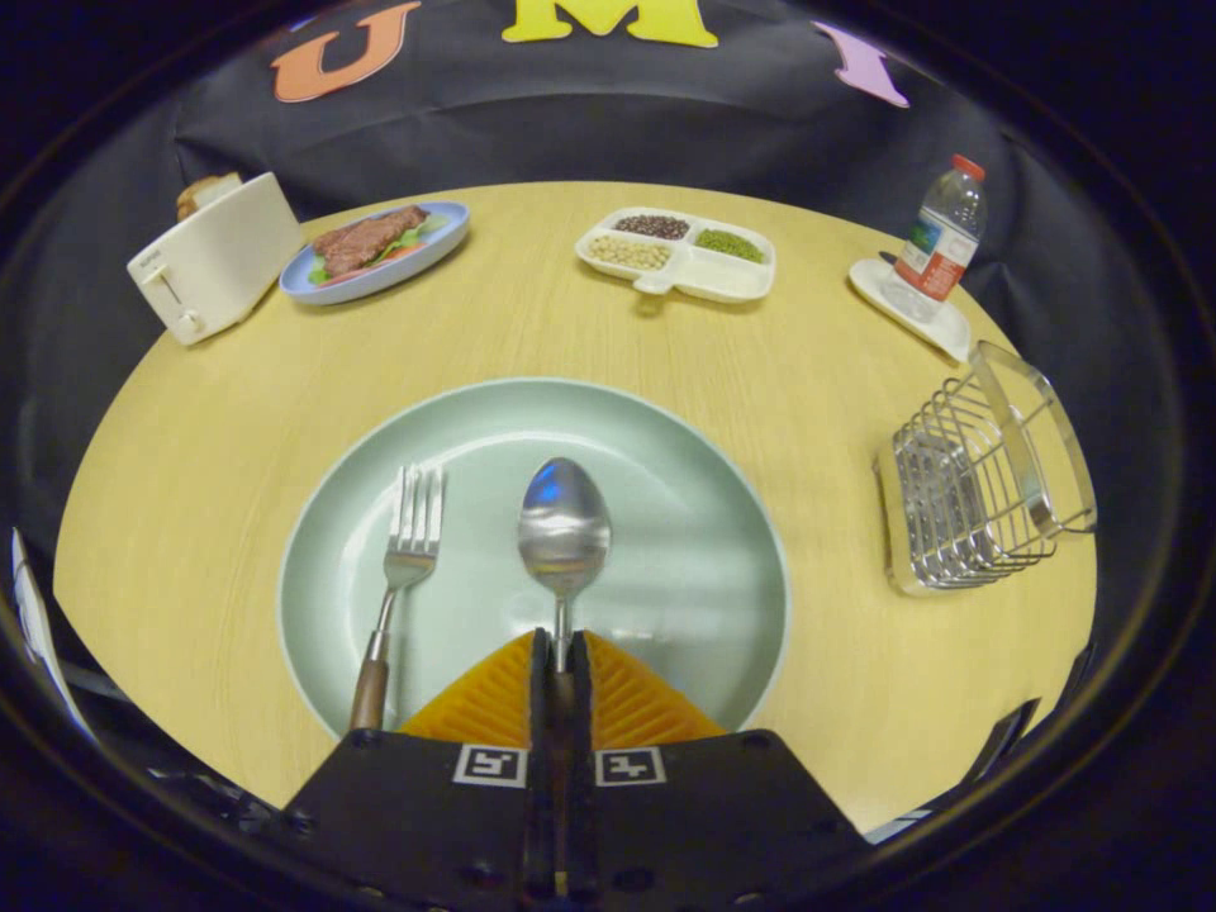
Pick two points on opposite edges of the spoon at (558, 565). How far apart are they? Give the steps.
True size ≈ 3.1 cm
Edges: (530, 573), (607, 552)
Size in pixels = √((607 − 530)² + (573 − 552)²) = 80 px
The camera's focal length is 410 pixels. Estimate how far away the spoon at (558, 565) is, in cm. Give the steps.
Distance from the camera = focal length × true size / size in pixels = 410 × 3.1 / 80 = 15.9 cm
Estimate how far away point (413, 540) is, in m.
0.165
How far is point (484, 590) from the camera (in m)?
0.157
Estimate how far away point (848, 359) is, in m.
0.242
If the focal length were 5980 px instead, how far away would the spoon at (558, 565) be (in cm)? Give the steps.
Distance from the camera = focal length × true size / size in pixels = 5980 × 3.1 / 80 = 231.7 cm
